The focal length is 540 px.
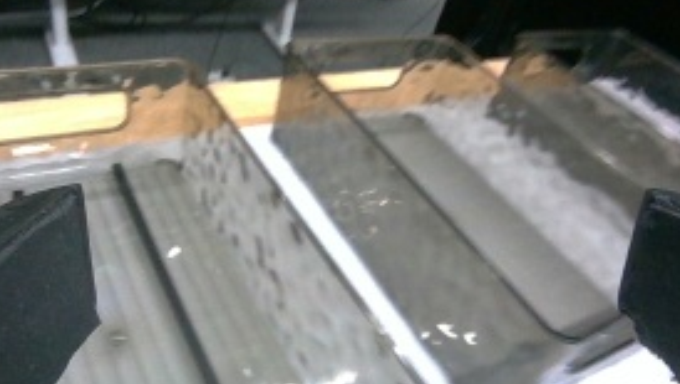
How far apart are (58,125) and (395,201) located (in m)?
0.213

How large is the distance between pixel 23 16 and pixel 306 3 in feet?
3.610

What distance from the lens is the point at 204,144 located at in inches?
12.47

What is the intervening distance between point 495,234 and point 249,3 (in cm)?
200.6

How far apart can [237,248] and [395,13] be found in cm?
231.8

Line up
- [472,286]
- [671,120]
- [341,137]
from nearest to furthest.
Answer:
1. [472,286]
2. [341,137]
3. [671,120]

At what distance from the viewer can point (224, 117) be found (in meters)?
0.286

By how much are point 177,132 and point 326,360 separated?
0.611 feet

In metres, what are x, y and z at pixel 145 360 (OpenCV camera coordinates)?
(-0.092, 0.079, 0.248)

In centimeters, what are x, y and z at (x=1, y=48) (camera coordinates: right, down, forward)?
(-101.4, -43.1, 153.8)

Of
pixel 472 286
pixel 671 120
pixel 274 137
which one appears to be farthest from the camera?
pixel 671 120

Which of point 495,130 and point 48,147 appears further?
point 495,130

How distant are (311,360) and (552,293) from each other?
18.5cm

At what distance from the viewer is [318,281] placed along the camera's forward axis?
0.763ft

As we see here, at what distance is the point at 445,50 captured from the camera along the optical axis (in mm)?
446

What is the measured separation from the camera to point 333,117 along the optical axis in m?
0.334

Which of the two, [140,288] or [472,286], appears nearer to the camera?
[472,286]

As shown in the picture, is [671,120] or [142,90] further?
[671,120]

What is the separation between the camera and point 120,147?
0.336 metres

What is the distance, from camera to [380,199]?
307mm

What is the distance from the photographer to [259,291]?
0.937 ft

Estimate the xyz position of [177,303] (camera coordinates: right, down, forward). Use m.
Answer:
(-0.085, 0.058, 0.276)

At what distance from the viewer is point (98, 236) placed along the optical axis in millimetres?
296
